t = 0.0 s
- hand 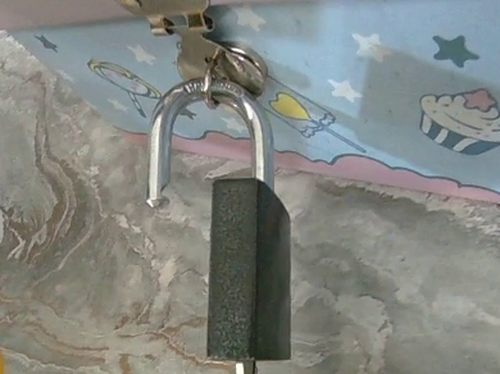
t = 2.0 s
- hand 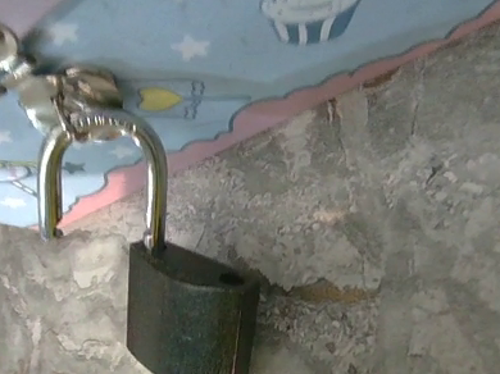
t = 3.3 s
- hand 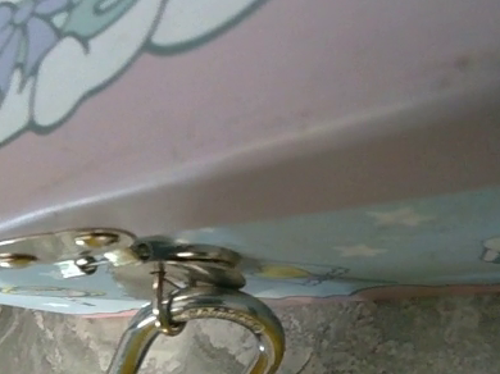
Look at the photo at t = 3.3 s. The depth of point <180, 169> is 40mm.
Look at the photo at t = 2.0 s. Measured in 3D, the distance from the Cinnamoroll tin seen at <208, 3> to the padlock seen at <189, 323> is 58mm.
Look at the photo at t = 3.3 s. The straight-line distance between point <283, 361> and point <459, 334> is 37mm.
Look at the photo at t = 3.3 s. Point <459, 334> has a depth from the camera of 89mm.
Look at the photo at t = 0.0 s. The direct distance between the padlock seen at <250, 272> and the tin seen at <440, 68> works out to 43mm.
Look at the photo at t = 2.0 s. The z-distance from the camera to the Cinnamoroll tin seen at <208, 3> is 81mm.
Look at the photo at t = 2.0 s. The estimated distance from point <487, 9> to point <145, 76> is 64mm.
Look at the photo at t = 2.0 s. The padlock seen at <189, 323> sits 97mm from the camera.
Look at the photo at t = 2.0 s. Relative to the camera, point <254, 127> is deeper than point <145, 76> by 29mm.
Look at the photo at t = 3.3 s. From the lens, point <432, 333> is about 92mm away.
